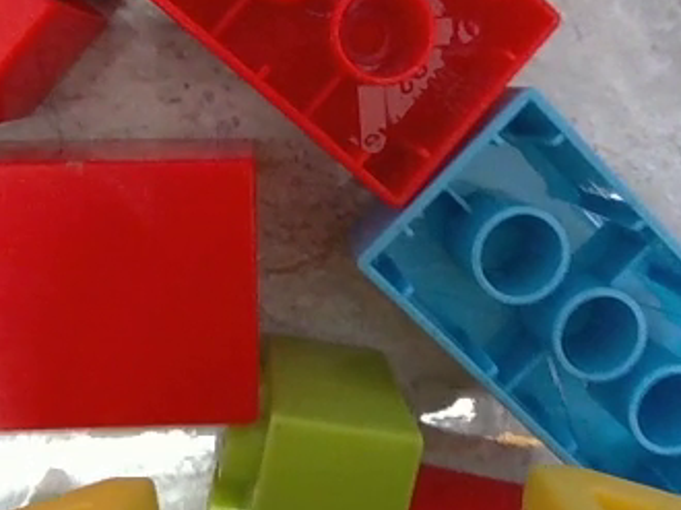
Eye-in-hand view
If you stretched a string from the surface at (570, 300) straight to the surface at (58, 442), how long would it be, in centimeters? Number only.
8.1
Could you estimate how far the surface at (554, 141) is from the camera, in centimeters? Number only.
10.2
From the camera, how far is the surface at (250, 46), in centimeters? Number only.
9.9
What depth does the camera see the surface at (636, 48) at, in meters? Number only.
0.124
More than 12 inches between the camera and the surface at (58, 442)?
no
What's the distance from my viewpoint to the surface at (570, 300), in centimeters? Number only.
10.7
